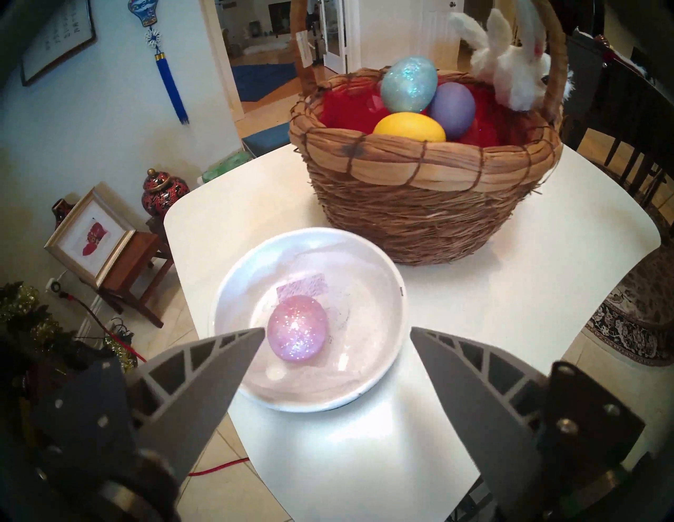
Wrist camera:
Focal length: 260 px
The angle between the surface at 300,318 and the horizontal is 7°.
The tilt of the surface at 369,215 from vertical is 6°.
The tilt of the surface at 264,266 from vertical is 14°.
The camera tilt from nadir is 38°.
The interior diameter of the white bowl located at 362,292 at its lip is 0.13 meters.
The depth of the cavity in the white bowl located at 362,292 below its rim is 0.04 meters.
